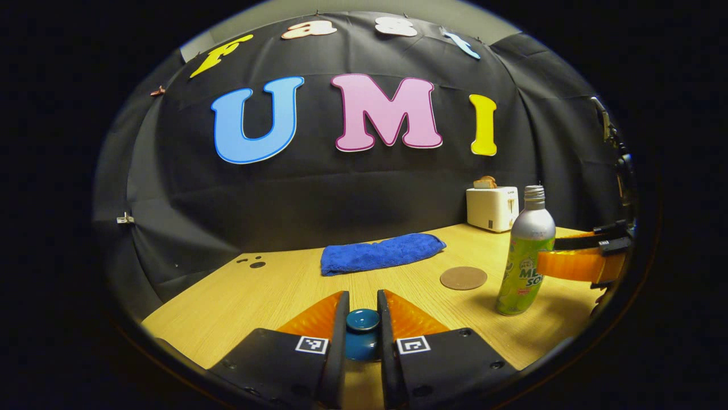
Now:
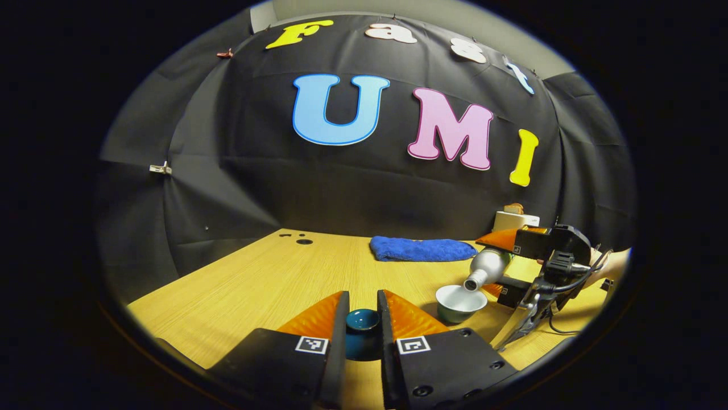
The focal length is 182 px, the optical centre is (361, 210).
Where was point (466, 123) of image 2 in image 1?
[400, 101]
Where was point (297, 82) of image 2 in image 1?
[214, 105]
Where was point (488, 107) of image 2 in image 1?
[425, 79]
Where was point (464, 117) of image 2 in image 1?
[398, 94]
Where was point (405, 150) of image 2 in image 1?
[334, 146]
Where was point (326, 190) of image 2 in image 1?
[265, 208]
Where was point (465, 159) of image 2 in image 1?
[409, 140]
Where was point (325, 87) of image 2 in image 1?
[239, 103]
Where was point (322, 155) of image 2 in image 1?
[250, 173]
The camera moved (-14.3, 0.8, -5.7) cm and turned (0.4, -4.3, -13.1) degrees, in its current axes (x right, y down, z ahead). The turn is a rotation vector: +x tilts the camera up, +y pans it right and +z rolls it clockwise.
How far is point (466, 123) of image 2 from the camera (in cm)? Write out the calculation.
Match in image 1: (400, 101)
Lens distortion: too large to triangulate
Depth by eye ≈ 54.9 cm
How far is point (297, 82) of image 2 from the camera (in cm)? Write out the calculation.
Match in image 1: (214, 105)
Lens distortion: too large to triangulate
Depth by eye ≈ 47.0 cm
